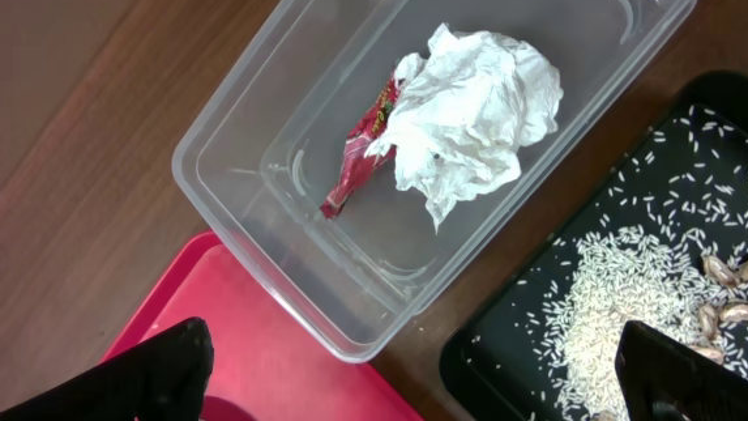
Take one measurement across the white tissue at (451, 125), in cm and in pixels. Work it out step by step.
True size ~ 13.0 cm
Edges: (396, 176), (534, 49)
Apparent size = sqrt((534 - 396)**2 + (176 - 49)**2) = 188 px
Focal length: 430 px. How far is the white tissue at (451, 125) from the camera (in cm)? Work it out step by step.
Distance = focal length * true size / apparent size = 430 * 13.0 / 188 = 29.7 cm
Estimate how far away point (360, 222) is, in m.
0.34
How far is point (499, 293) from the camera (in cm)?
31.3
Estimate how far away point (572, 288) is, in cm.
30.1
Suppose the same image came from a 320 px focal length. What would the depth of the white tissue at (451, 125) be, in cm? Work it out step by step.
Distance = focal length * true size / apparent size = 320 * 13.0 / 188 = 22.1 cm
